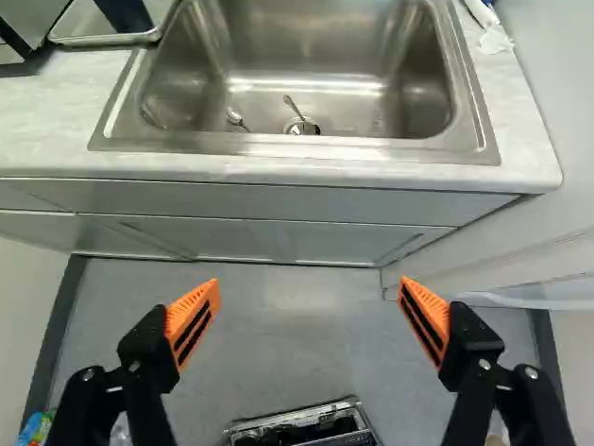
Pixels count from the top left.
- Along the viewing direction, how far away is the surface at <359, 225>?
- 51.2 cm
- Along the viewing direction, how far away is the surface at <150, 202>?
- 45.8 cm
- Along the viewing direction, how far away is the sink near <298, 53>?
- 61.1 cm
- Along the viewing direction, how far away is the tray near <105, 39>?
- 42.6 cm
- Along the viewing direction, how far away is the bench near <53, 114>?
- 39.0 cm
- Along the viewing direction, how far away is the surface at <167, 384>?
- 11.6 cm
